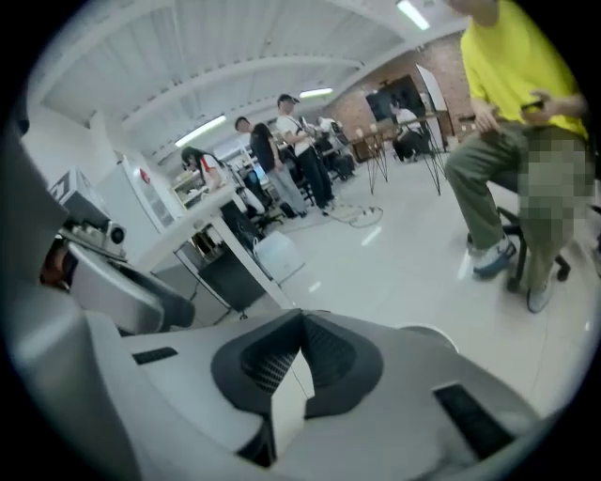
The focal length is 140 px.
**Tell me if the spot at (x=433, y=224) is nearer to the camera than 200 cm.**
Yes.

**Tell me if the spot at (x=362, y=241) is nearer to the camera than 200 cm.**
Yes.

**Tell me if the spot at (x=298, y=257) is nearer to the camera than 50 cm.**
No.

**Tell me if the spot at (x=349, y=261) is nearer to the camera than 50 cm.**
No.

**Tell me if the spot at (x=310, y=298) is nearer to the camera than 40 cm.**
No.

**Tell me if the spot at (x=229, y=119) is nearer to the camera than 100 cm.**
No.

